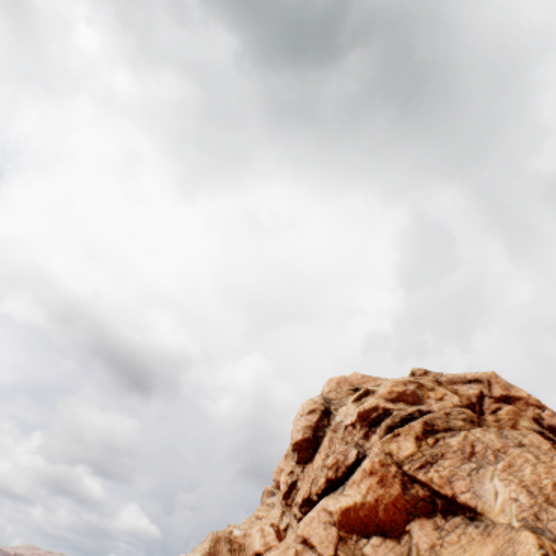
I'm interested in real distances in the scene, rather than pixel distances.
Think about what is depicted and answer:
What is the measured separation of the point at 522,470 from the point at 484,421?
766 centimetres

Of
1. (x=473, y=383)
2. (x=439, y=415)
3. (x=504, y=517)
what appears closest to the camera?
(x=504, y=517)

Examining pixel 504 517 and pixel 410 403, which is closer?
pixel 504 517

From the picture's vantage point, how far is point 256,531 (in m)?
32.8

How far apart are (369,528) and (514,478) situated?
7.09m

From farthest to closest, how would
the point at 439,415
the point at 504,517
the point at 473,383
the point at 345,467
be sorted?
the point at 473,383 > the point at 439,415 > the point at 345,467 > the point at 504,517

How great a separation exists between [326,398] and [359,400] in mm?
2757

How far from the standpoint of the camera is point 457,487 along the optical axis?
21679 millimetres

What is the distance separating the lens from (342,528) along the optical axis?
21244 millimetres

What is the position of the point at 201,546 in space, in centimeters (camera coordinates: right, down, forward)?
(-628, 2232, 3631)

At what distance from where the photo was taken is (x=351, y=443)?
2520 cm

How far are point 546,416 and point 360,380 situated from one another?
38.7 ft

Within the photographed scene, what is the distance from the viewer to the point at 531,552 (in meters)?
17.5

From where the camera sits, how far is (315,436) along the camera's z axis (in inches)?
1076

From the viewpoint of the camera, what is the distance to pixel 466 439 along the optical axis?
24.1 meters

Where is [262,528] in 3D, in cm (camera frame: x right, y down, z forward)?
(-109, 1856, 3269)

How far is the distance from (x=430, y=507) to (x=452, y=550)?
95.5 inches

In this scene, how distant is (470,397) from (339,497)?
43.9ft

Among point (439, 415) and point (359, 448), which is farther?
point (439, 415)

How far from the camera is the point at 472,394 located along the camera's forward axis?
31.5 m

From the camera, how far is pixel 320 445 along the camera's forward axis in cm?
2714

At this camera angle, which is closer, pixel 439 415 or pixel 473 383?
pixel 439 415

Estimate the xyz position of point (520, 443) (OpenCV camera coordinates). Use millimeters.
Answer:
(12438, 8834, 24263)
